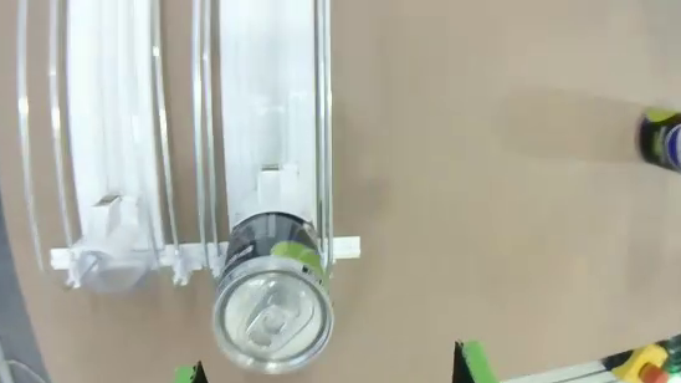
Q1. If this photo were printed on thin paper and viewed from the printed side, on which side would the black can located at (672, 137) be: right or left?
A1. right

Q2. If the goal is to get the black can located at (672, 137) nearer the photo's vertical midline, should I tap its left or right side?
A2. right

Q3. If depth keying removed only the more distant of the dark can located at (272, 313) and the black can located at (672, 137), would the black can located at (672, 137) stay in the picture?
A3. no

